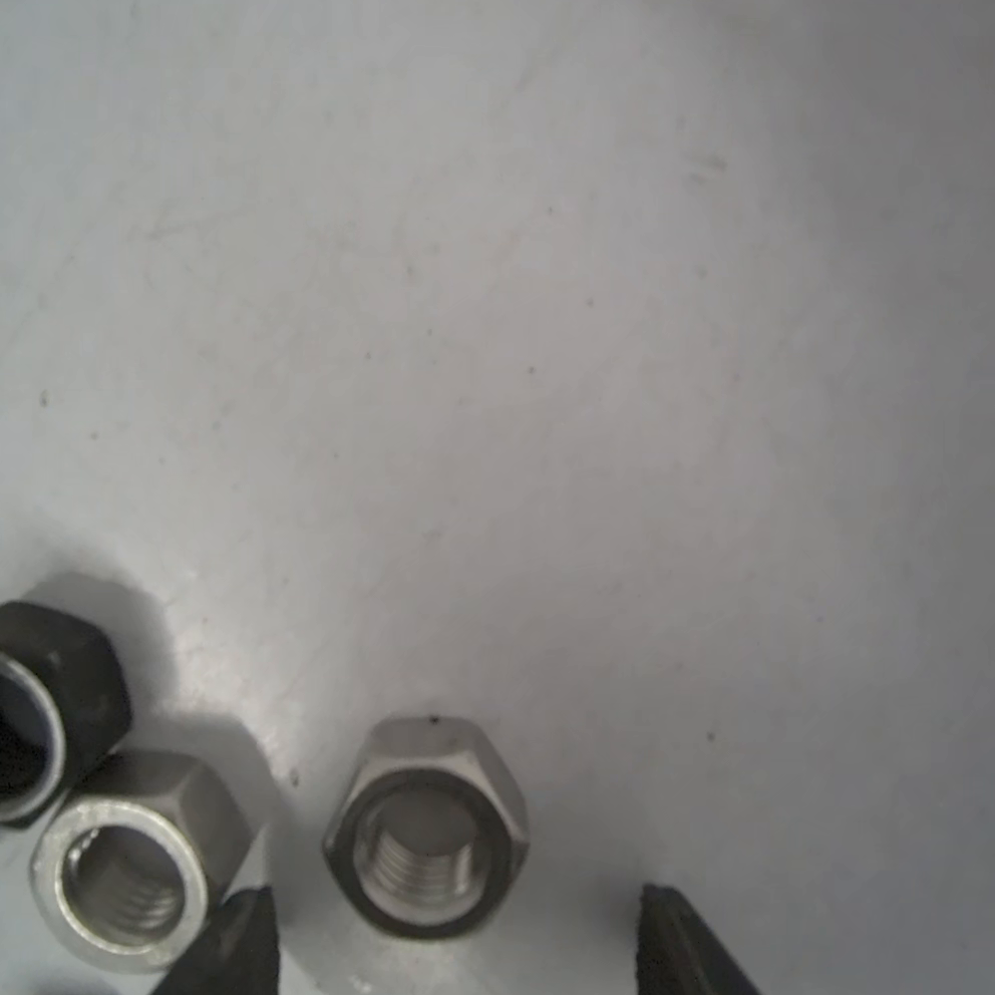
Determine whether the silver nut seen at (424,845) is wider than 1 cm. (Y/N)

Y

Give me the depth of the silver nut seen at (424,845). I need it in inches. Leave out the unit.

4

